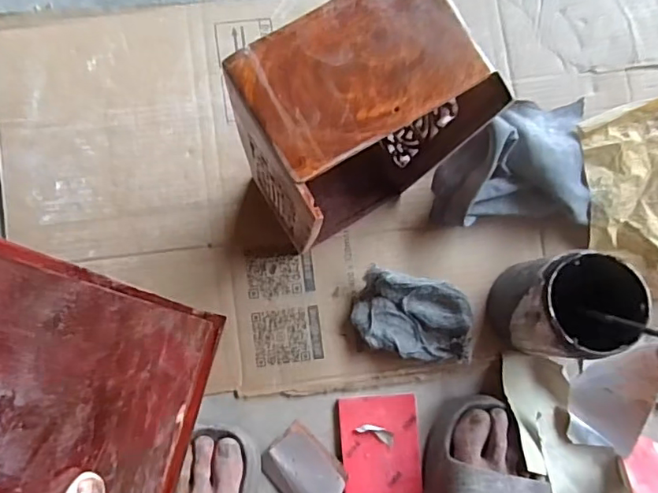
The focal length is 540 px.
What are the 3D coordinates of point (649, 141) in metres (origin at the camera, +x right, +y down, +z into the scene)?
(0.302, -0.099, 0.516)

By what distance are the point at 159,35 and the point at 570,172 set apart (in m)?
0.417

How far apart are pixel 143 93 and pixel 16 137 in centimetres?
12.5

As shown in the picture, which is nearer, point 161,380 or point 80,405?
point 80,405

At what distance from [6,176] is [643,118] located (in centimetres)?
60.4

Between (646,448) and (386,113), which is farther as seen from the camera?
(646,448)

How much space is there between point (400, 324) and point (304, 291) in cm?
9.6

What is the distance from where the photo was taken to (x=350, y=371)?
0.517 meters

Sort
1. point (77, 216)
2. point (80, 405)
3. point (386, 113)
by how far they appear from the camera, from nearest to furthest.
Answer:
point (80, 405) → point (386, 113) → point (77, 216)

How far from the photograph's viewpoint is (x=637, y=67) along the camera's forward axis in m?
0.570

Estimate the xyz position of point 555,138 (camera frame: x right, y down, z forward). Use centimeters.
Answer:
(21.7, -10.4, 52.2)

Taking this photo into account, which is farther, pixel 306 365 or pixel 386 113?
pixel 306 365

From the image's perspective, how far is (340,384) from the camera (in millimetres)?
515

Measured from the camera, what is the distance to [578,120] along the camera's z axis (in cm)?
54.8

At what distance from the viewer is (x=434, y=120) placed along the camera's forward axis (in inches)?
14.46

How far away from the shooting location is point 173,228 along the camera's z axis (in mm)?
511

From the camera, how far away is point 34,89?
503 millimetres

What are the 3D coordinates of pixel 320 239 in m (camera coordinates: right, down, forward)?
(-0.009, -0.007, 0.522)

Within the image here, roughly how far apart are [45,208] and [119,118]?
110 millimetres

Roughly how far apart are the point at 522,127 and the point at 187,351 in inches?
14.56

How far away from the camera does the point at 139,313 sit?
9.18 inches

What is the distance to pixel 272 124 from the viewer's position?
266 millimetres

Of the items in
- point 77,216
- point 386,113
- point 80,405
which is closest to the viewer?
point 80,405
